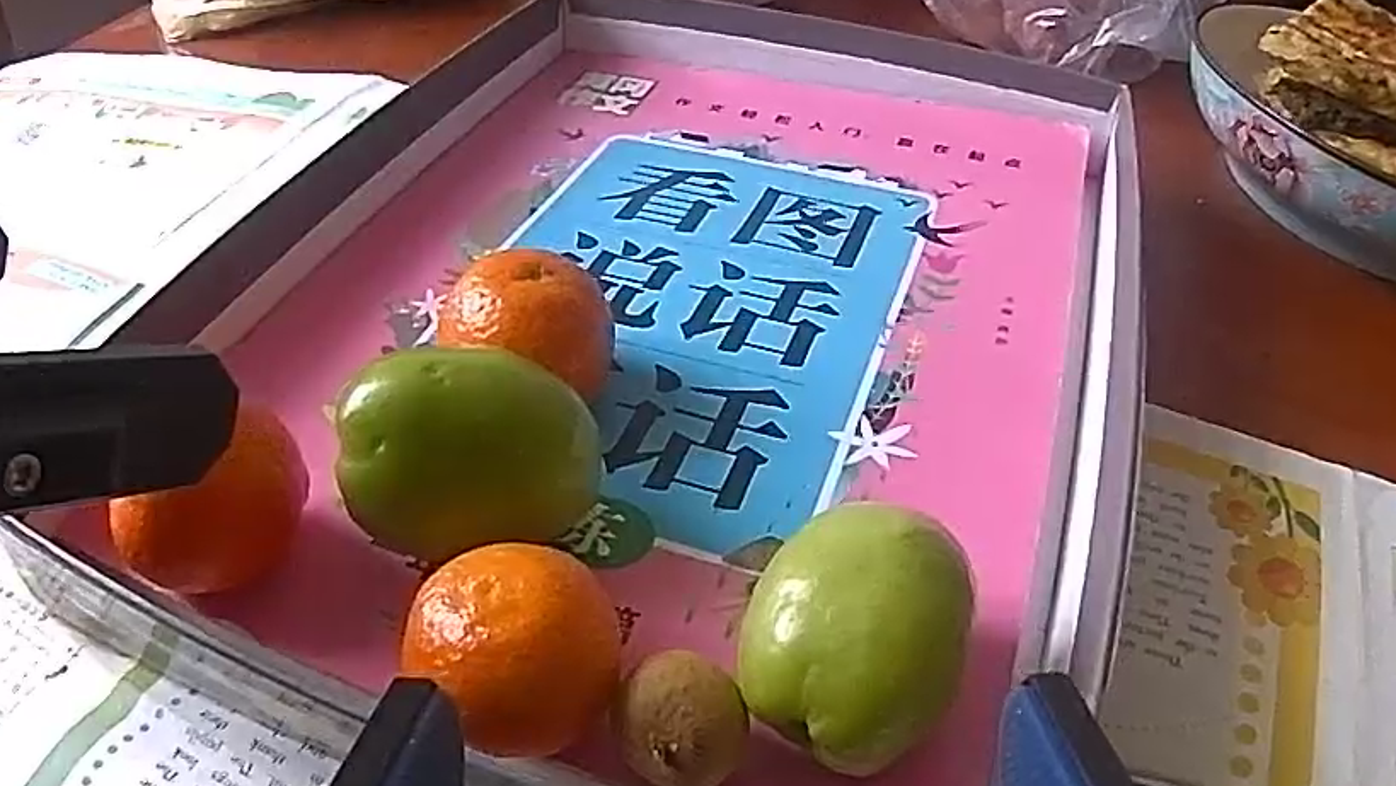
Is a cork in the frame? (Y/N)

N

Locate the tray and estimate the distance from the camera (m). Don't guess: give missing if it isn't shown.

(x=1115, y=425), 0.220m

Give a pixel on a green fruit, and its distance along the optical axis in m. Don't guess: give missing if it isn't shown.

(x=851, y=636), 0.161m

